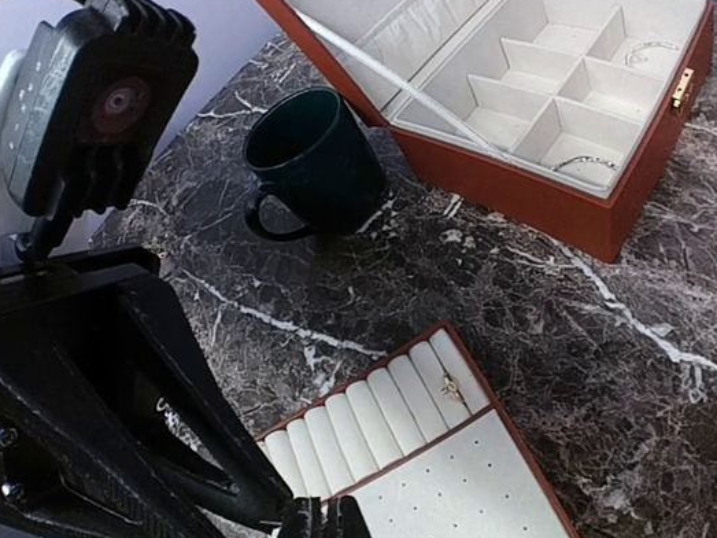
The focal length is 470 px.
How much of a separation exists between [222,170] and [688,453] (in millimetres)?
507

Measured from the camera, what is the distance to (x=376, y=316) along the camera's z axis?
0.321 metres

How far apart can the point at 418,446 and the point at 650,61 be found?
0.351 metres

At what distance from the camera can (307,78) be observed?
0.549m

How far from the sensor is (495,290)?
0.953 ft

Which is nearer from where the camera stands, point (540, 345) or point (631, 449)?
point (631, 449)

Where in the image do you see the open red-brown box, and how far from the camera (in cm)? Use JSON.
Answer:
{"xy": [513, 196], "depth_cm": 28.6}

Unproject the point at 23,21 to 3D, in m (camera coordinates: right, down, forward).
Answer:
(-0.444, -0.341, 0.460)

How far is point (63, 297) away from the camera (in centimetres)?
10.9

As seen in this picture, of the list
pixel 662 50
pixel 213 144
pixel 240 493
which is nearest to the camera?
pixel 240 493

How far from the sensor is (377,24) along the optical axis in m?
0.321

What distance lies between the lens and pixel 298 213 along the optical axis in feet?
1.200

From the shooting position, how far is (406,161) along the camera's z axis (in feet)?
1.275

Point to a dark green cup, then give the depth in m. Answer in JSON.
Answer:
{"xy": [309, 158], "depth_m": 0.312}

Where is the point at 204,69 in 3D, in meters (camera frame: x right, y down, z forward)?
(-0.238, -0.317, 0.671)

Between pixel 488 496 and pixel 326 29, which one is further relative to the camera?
pixel 326 29

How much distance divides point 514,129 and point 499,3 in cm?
11.9

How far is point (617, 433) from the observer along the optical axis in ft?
0.696

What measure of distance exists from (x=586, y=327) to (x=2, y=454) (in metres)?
0.276
